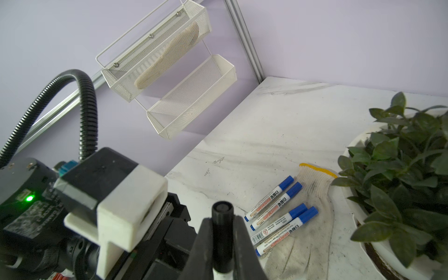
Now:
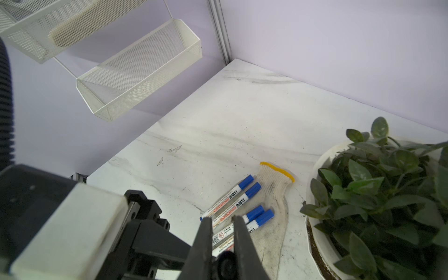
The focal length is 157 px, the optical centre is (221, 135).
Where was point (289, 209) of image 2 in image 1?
[335, 207]
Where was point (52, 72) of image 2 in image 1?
[132, 109]
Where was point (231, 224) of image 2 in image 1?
[273, 221]
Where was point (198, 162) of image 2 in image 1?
[240, 169]
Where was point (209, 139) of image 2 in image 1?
[248, 149]
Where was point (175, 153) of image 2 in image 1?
[219, 164]
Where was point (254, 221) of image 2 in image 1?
[297, 218]
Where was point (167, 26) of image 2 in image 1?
[208, 61]
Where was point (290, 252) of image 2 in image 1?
[341, 250]
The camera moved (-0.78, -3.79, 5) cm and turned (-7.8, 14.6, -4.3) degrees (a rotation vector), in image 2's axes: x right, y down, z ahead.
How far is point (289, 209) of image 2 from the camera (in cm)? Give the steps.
In image 1: (335, 207)
Lens distortion: small, but non-square pixels can throw off triangulation
Estimated depth ≈ 29.9 cm
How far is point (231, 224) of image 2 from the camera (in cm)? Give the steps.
In image 1: (273, 221)
Lens distortion: small, but non-square pixels can throw off triangulation
Estimated depth ≈ 30.1 cm
